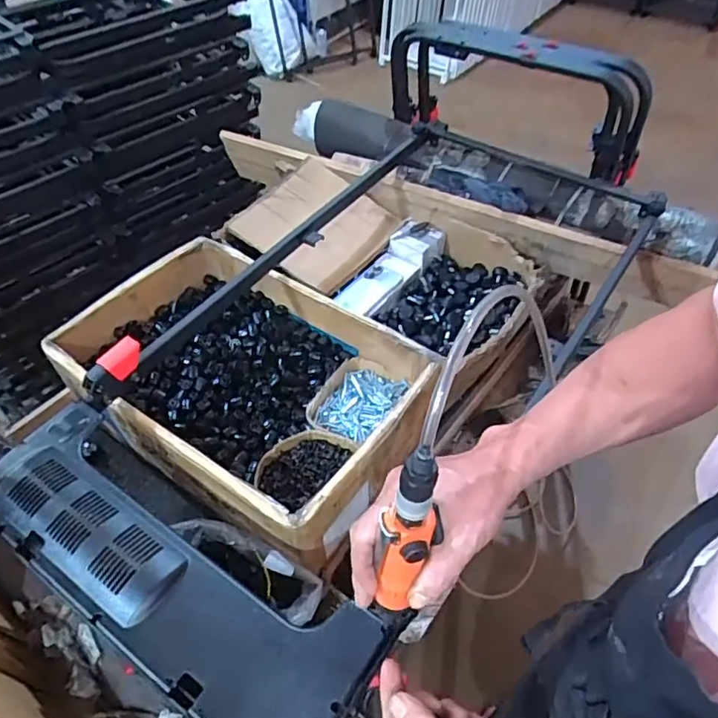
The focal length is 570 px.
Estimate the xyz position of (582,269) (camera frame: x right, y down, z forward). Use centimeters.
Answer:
(42.8, -17.1, 110.2)

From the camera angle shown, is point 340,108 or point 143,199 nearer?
point 340,108

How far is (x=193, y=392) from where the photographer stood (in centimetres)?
93.2

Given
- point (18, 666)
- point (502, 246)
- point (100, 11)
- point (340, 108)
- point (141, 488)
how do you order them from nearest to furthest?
point (18, 666)
point (141, 488)
point (502, 246)
point (340, 108)
point (100, 11)

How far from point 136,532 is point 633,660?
1.580 ft

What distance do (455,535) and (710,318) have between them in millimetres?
273

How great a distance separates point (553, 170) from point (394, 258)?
0.34 metres

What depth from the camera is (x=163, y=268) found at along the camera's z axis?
103.0cm

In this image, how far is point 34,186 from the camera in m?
1.41

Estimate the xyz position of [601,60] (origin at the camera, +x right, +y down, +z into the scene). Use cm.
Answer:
(43.6, -53.8, 104.0)

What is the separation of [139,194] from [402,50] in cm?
85.3

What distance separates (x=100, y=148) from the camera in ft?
4.75

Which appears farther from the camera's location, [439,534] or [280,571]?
[280,571]

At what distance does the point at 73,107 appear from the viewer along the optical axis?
1.34 meters

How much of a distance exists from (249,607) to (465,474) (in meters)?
0.27

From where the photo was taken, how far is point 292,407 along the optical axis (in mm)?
944

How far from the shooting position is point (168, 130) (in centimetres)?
161.6

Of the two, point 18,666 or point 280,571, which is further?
point 280,571

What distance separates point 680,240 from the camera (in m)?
1.02

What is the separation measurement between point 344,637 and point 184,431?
44.4cm

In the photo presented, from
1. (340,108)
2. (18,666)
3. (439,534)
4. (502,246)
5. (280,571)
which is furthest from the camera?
(340,108)

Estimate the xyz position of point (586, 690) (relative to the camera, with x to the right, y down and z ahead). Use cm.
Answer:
(17.5, 25.5, 43.8)

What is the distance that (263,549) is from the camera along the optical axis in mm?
746
